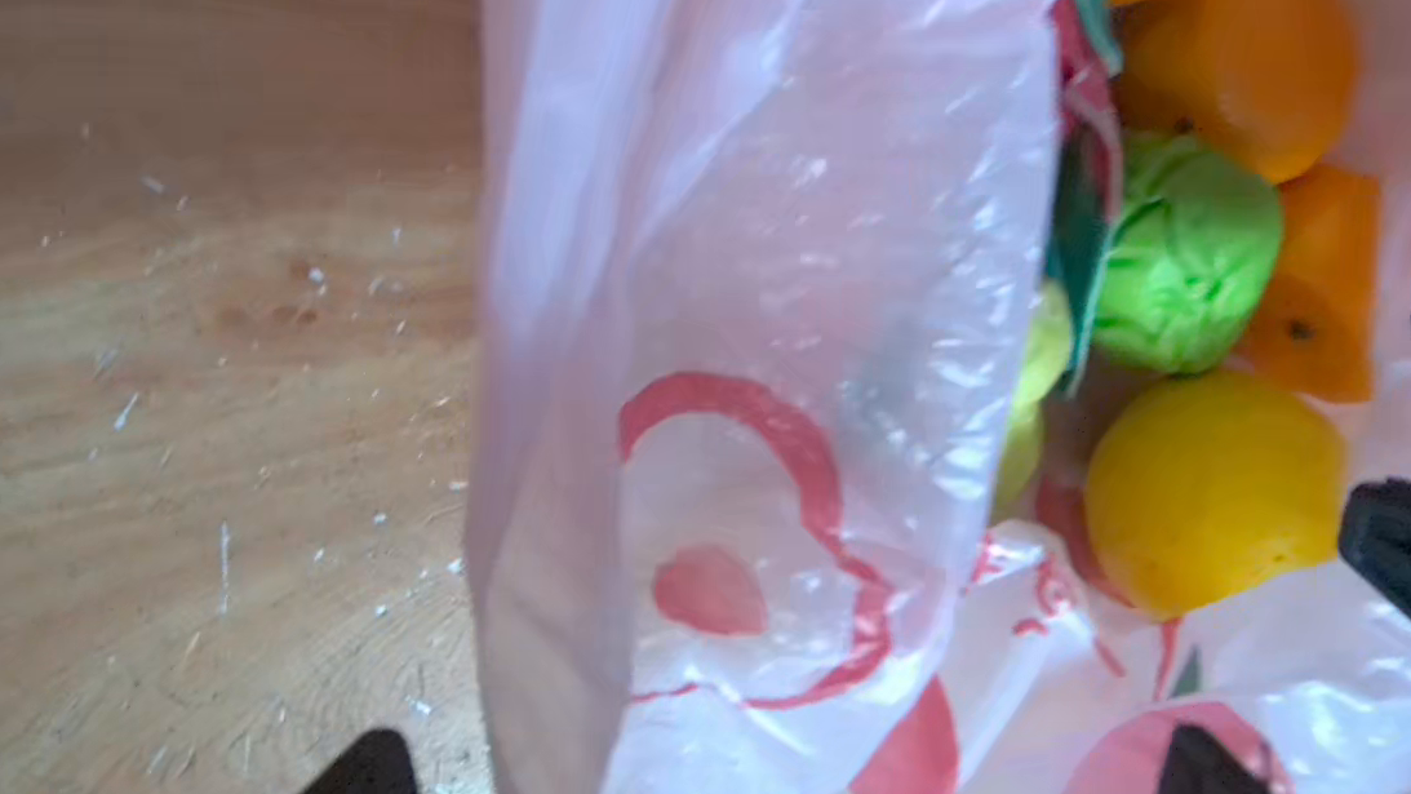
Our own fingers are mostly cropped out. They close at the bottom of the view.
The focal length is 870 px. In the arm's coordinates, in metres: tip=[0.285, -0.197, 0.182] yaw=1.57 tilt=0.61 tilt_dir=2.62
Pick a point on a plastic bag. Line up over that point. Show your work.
Plastic bag: pixel (832, 719)
Spot straight below the gripper: (700, 678)
Gap right in the image ≈ 0.022 m
Gap up in the image ≈ -0.010 m
Image right, in the arm's axes = (cos(yaw), sin(yaw)) = (cos(1.57), sin(1.57)) = (0.001, 1.000)
Image up, in the arm's axes = (-sin(yaw), cos(yaw)) = (-1.000, 0.001)
Move = gap right * image right + gap up * image up = 0.022 * (0.001, 1.000) + (-0.010) * (-1.000, 0.001) = (0.010, 0.022) m
Target = tip + move = (0.285, -0.197) + (0.010, 0.022) = (0.295, -0.175) m
Length of the move = sqrt(0.010^2 + 0.022^2) = 0.024 m
Lined up before moving (within 0.02 m)? 0.024 >= 0.02, so no
